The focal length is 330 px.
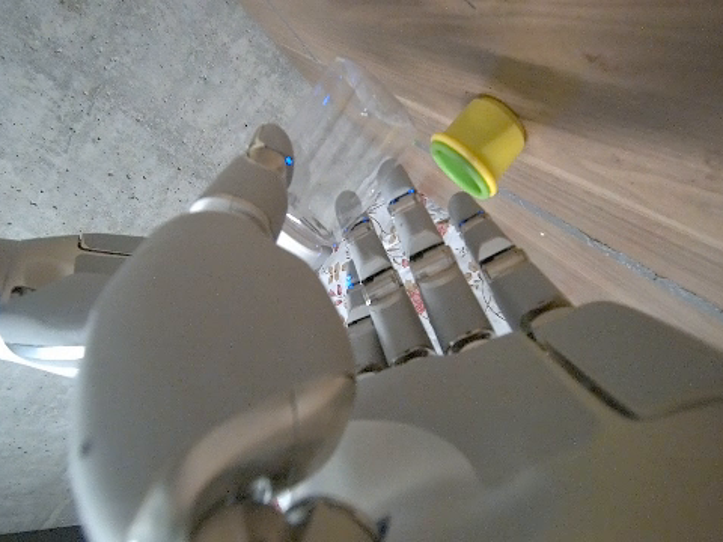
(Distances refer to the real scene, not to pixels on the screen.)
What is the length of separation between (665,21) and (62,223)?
86.8cm

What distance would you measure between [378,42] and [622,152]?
193 millimetres

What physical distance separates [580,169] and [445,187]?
314 millimetres

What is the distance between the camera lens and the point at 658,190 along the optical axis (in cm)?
16.5

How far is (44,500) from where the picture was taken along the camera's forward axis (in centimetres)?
99.2

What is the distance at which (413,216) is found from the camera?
5.63 inches

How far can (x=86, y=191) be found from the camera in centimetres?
63.0

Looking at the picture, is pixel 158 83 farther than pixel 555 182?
Yes

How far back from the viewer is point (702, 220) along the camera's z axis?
160 mm

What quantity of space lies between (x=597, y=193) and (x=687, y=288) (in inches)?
3.11

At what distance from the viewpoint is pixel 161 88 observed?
1.994 ft

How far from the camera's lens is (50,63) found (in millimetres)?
519

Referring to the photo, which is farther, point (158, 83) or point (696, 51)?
point (158, 83)

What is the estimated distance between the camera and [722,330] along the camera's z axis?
0.739 feet

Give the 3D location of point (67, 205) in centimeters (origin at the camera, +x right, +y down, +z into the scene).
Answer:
(-57.6, -11.7, 62.5)

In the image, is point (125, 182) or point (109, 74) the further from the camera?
point (125, 182)

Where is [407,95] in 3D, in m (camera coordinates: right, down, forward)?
(0.042, -0.150, 0.320)
